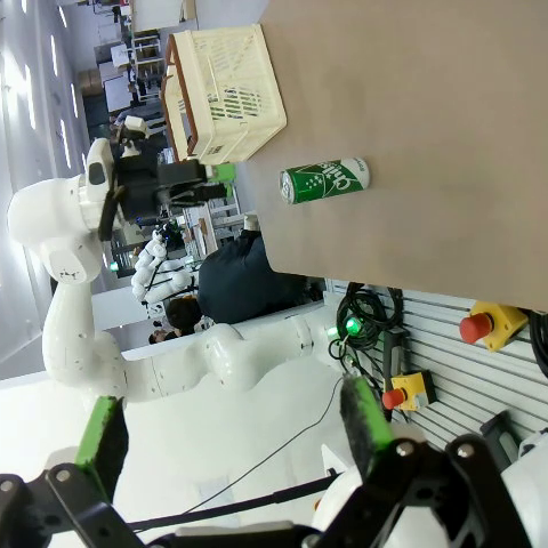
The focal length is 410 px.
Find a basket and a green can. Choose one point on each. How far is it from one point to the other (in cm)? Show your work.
Basket: pixel (219, 94), depth ≈ 78.1 cm
Green can: pixel (305, 183), depth ≈ 57.6 cm
Gap in the image plane ≈ 27.8 cm
Depth gap = 78.1 - 57.6 = 20.5 cm
Distance = √(gap in the image plane² + depth gap²) = √(27.8² + 20.5²) = 34.5 cm
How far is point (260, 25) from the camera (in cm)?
78.0
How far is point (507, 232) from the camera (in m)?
0.360
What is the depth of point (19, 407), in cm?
193.5
